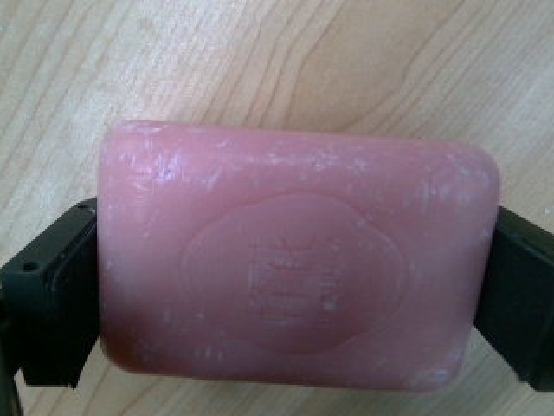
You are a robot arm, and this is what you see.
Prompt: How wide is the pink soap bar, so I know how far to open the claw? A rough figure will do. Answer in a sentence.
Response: I'd estimate 0.05 m.

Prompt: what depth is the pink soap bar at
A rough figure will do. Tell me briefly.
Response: Somewhere near 0.07 m.

